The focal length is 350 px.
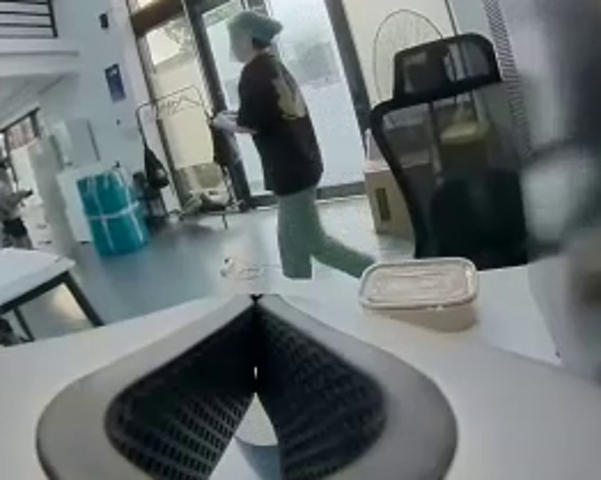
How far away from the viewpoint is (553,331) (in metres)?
0.357

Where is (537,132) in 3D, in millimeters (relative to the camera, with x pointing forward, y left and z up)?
(284, -223, 85)

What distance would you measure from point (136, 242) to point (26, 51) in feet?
9.006

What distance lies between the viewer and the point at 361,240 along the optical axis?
2555 mm

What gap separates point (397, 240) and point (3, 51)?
4.597 meters

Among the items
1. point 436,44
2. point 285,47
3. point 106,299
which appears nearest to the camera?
point 436,44

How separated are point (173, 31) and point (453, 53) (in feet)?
11.427

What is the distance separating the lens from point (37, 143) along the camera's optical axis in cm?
382.5

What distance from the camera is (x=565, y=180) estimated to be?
251 mm

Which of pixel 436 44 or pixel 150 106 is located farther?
pixel 150 106

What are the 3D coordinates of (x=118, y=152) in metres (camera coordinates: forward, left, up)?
(3.843, 2.261, 0.985)

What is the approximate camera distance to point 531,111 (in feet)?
0.942

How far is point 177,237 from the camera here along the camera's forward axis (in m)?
3.516

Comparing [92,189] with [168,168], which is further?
[168,168]

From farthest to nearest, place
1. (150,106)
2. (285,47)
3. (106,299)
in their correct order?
(150,106)
(285,47)
(106,299)

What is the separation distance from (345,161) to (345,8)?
57.23 inches

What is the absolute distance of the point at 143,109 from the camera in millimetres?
3566

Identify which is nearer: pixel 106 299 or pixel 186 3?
pixel 106 299

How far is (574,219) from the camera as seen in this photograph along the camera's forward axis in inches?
9.84

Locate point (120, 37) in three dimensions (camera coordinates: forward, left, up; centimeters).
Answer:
(317.9, 209.4, 223.6)

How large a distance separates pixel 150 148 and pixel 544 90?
4051mm

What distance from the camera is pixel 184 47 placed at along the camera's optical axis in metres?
3.264

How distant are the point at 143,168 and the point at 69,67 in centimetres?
181.7
